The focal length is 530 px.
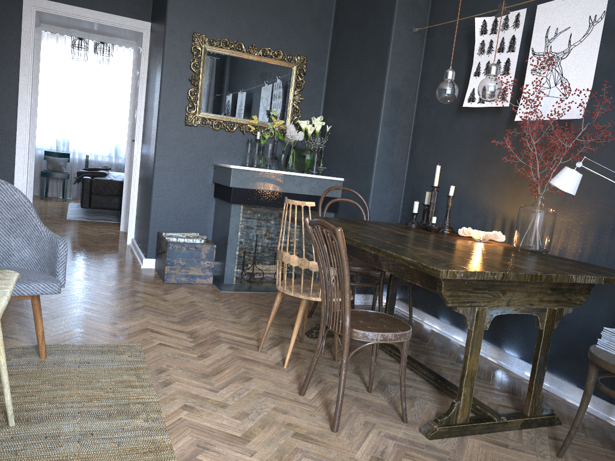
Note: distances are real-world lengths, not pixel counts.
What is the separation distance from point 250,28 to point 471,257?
3306mm

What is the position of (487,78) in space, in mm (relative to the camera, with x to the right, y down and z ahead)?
(845, -750, 2494)

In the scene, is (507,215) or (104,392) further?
(507,215)

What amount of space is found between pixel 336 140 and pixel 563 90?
88.3 inches

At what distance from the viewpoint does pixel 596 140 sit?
2702 millimetres

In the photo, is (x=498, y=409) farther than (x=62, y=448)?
Yes

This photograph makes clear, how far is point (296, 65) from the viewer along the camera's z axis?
15.9 feet

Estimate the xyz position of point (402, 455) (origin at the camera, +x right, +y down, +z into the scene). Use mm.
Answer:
(353, 805, 1975)

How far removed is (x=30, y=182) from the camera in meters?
6.02

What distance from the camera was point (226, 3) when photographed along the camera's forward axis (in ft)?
14.9

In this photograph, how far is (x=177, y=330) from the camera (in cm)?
308

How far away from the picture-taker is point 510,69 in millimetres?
3139

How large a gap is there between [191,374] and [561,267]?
1713 mm

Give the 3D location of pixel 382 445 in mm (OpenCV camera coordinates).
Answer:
(289, 789, 2039)

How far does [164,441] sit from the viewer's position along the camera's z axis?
6.13 feet

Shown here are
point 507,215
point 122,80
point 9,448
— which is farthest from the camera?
point 122,80

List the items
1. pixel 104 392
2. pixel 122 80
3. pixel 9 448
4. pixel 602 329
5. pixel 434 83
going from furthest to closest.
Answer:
pixel 122 80 → pixel 434 83 → pixel 602 329 → pixel 104 392 → pixel 9 448

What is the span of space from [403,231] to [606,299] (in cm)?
107

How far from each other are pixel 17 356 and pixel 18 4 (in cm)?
391

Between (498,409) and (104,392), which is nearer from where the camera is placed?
(104,392)

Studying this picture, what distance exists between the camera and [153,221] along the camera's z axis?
460 centimetres

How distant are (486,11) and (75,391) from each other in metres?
3.28

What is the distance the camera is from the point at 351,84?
14.9 ft
